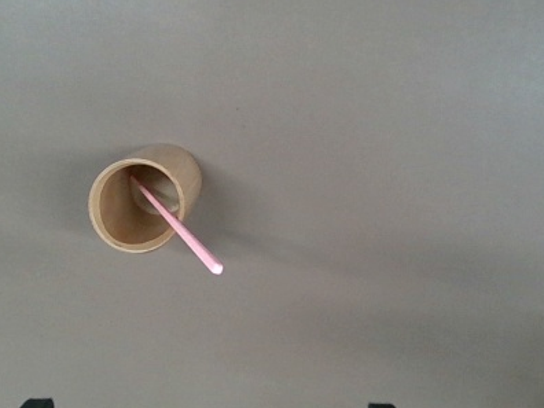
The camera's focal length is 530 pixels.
1. Can you tell if point 43,378 is closer to the camera than the chopstick?
no
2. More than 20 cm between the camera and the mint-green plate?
no mint-green plate visible
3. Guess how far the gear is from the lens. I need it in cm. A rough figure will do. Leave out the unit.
no gear in this image
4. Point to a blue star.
not visible
